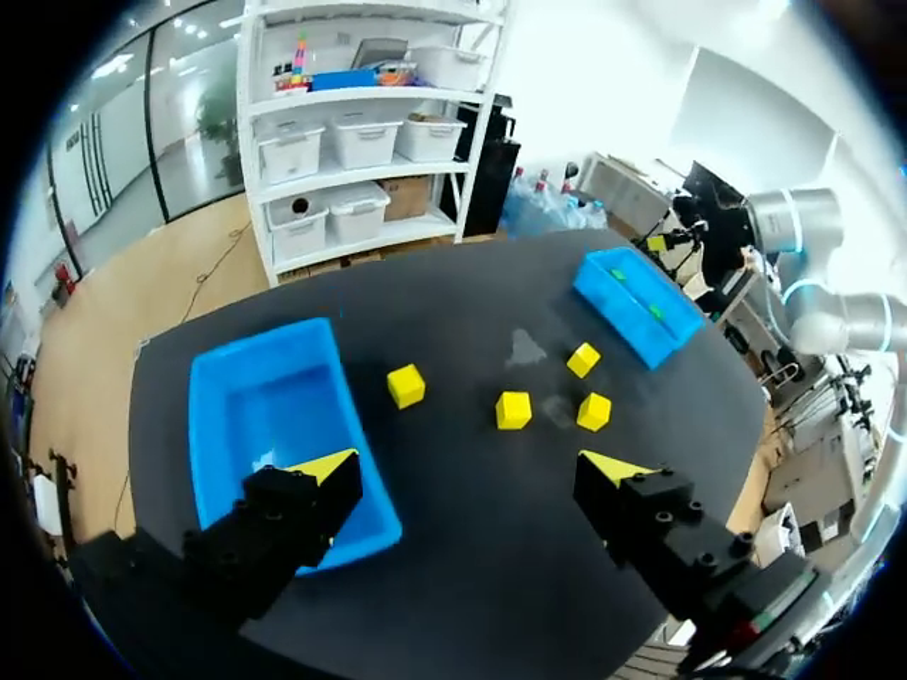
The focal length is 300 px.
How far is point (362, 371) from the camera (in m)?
0.34
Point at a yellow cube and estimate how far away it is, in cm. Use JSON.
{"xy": [404, 381], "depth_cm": 31.0}
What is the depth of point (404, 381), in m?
0.31
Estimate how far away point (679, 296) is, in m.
0.48
